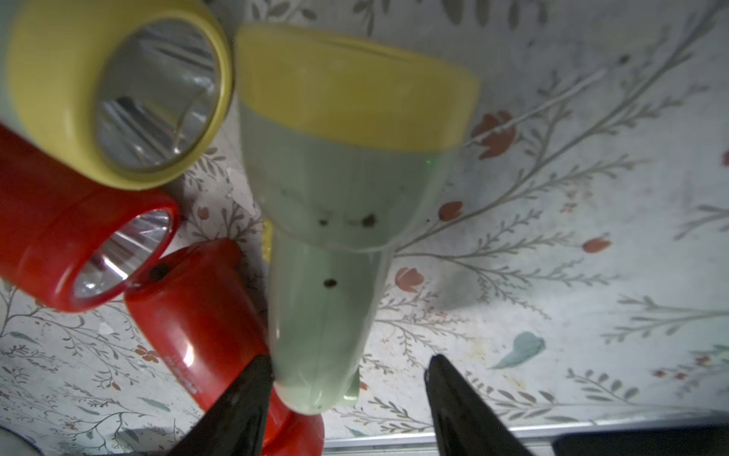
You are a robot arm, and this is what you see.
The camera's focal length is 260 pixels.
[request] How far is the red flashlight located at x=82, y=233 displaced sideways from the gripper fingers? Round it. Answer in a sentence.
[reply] The lateral shift required before the jaws line up with the red flashlight located at x=82, y=233 is 8 centimetres to the left.
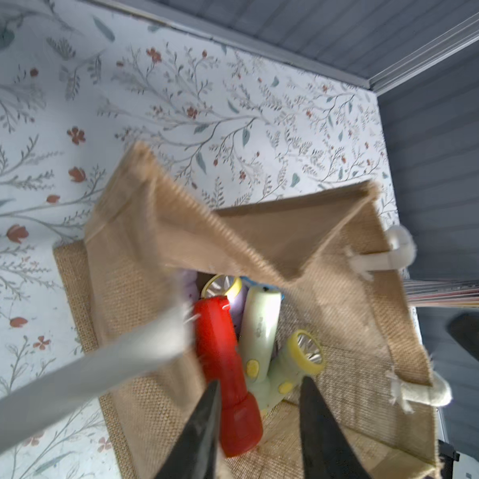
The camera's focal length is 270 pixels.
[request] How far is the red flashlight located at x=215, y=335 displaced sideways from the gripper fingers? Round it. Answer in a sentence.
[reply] The lateral shift required before the jaws line up with the red flashlight located at x=215, y=335 is 3 centimetres to the left.
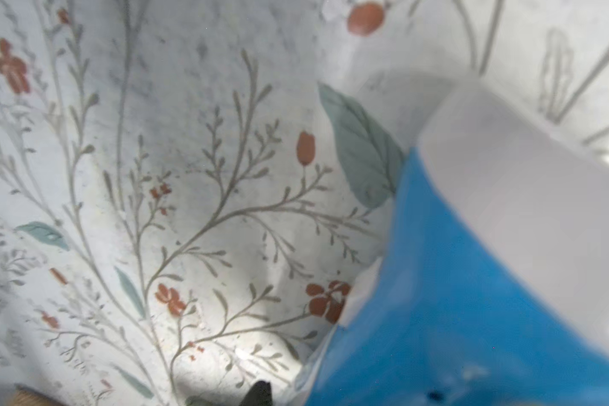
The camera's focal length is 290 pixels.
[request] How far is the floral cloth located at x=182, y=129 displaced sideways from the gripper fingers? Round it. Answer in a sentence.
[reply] The lateral shift required before the jaws line up with the floral cloth located at x=182, y=129 is 5 centimetres to the left.
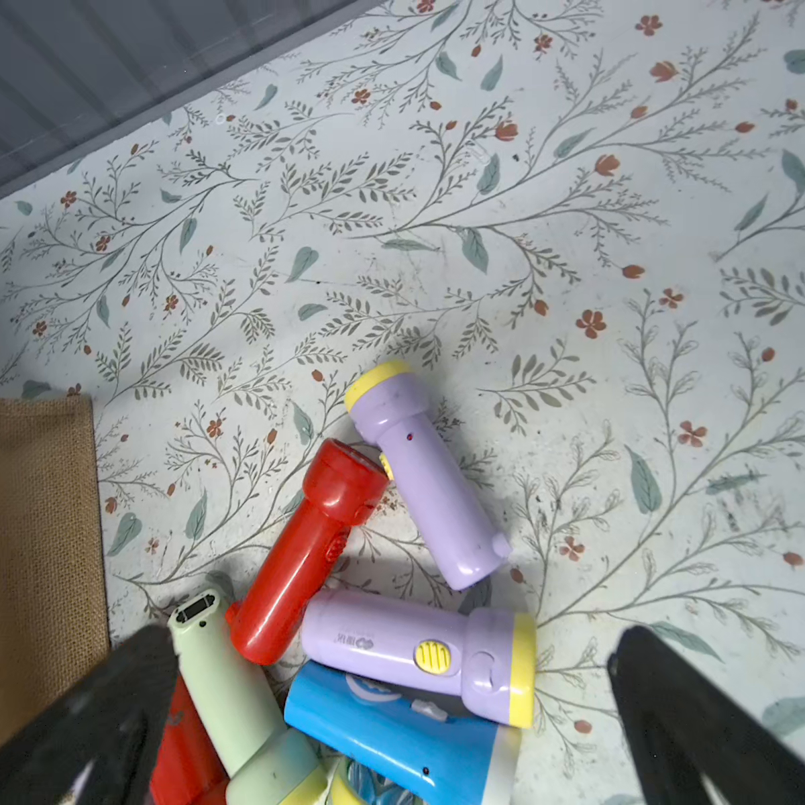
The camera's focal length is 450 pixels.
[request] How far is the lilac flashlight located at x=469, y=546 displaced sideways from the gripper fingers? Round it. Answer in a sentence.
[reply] The lateral shift required before the jaws line up with the lilac flashlight located at x=469, y=546 is 3 centimetres to the right.
